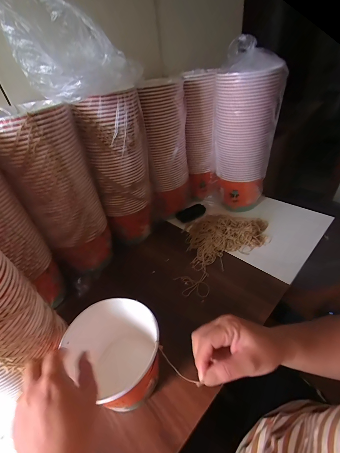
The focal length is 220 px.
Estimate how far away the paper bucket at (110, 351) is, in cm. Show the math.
Endpoints: (113, 298), (114, 411)
Physical size ≈ 20.9 cm
Size in pixels = √((114 − 113)² + (411 − 298)²) = 113 px
Distance from the camera = focal length × physical size / size in pixels = 220 × 20.9 / 113 = 40.7 cm
